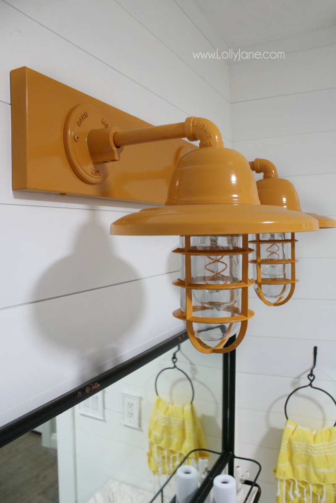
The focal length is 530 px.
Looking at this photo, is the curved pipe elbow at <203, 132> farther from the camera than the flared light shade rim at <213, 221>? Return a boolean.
true

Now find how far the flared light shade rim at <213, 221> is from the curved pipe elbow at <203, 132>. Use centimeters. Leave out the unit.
20.1

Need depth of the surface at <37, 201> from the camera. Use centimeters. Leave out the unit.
81.0

